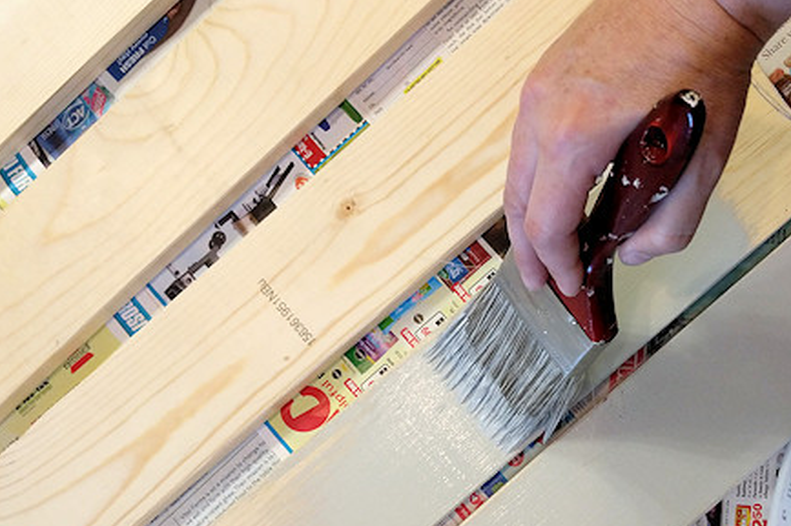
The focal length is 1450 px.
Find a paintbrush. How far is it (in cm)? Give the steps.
Location: (551, 324)
Endpoints: (478, 423), (697, 95)
Size in the image = √((697 − 478)² + (423 − 95)²) = 394 px
True size ≈ 19.3 cm
Distance from the camera = focal length × true size ÷ size in the image = 1450 × 19.3 ÷ 394 = 71.0 cm
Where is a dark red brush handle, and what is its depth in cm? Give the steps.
Location: (631, 202)
Endpoints: (578, 321), (684, 91)
Size in the image = √((684 − 578)² + (321 − 91)²) = 253 px
True size ≈ 10.2 cm
Distance from the camera = focal length × true size ÷ size in the image = 1450 × 10.2 ÷ 253 = 58.5 cm
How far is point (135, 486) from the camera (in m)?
0.76
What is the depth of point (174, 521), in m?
0.80
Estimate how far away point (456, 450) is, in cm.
76.1
